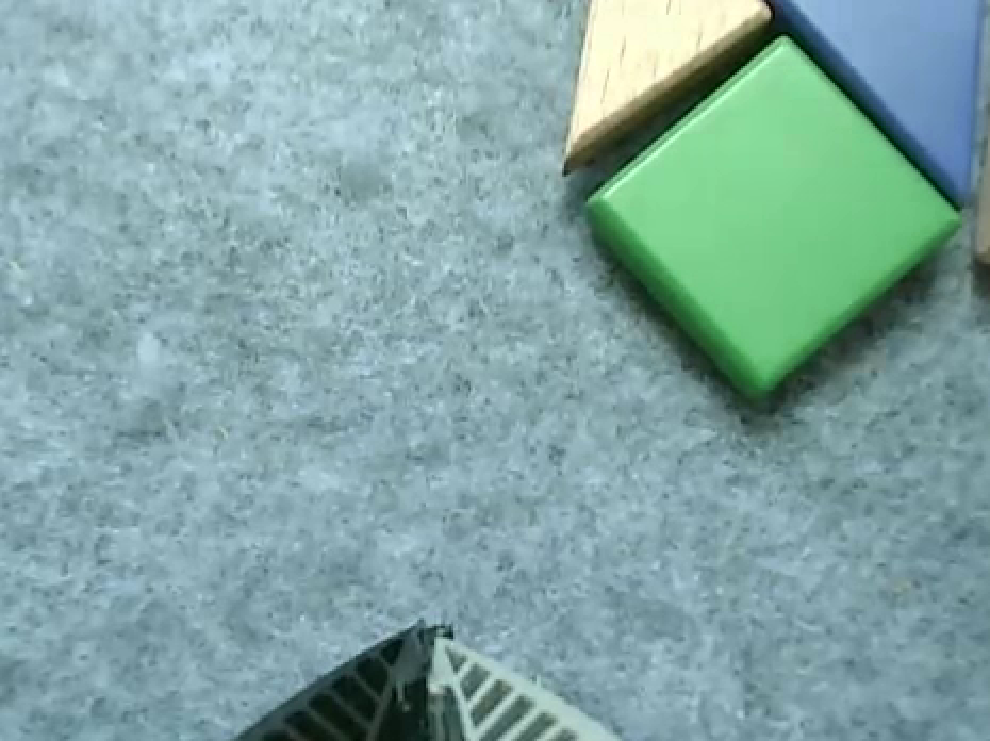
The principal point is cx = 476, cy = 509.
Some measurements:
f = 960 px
Prompt: What is the 3D position of the tan triangle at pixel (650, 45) relative to the camera, given as x, y, z in cm with axes x right, y down, z forward?
Response: (2.4, -6.2, 12.9)

Prompt: Taking the camera as the origin, where is the green square? Express it as x, y, z in cm along x right, y down, z forward.
Response: (3.9, -3.8, 12.7)

